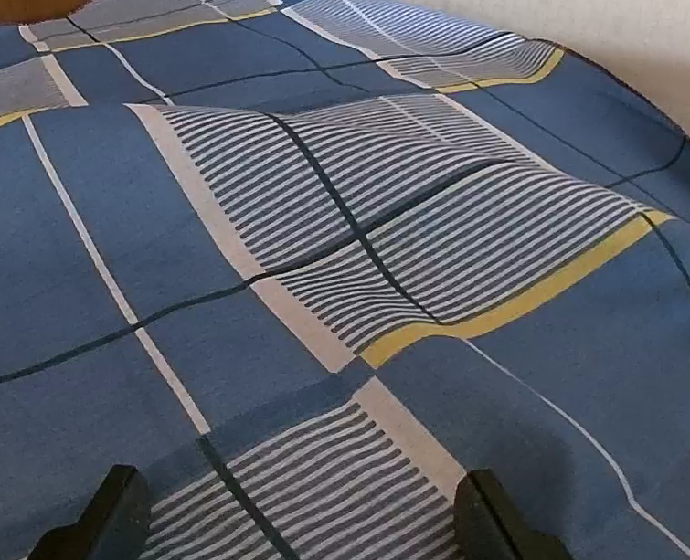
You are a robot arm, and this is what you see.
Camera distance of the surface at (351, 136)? 19.1 centimeters
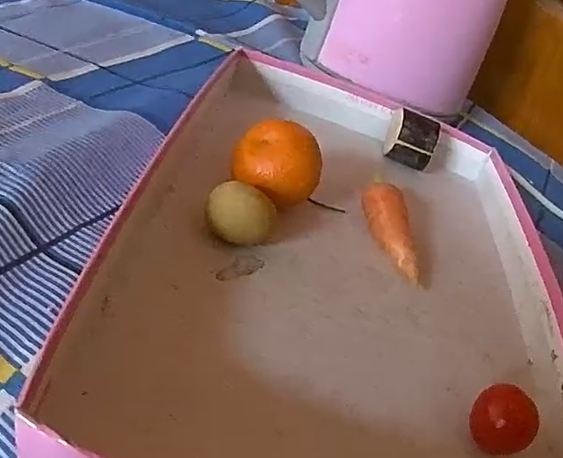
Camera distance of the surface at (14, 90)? 29.2 centimeters
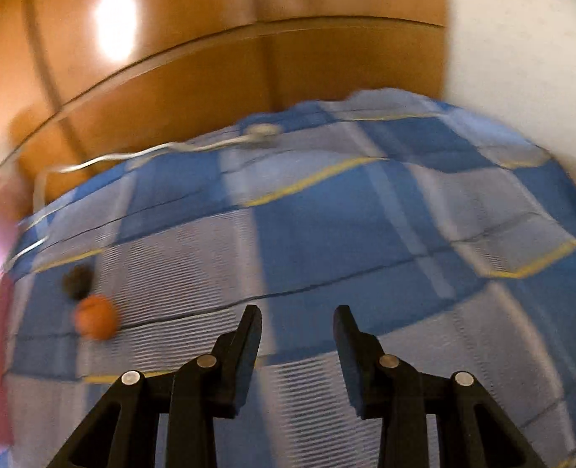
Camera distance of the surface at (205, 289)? 19.3 centimeters
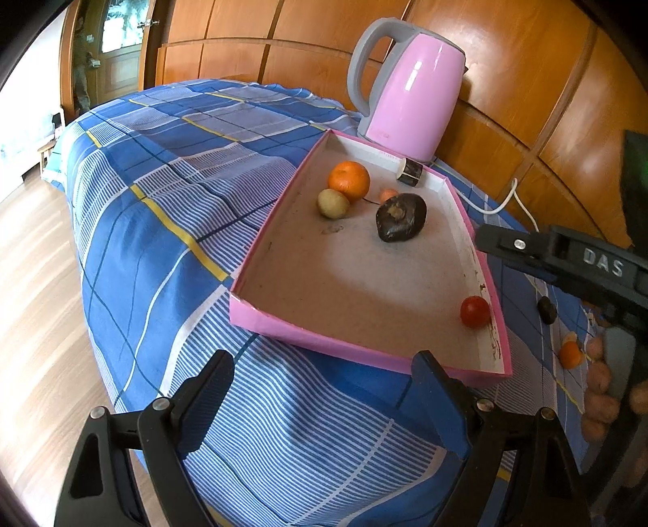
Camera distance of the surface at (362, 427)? 12.1 centimeters
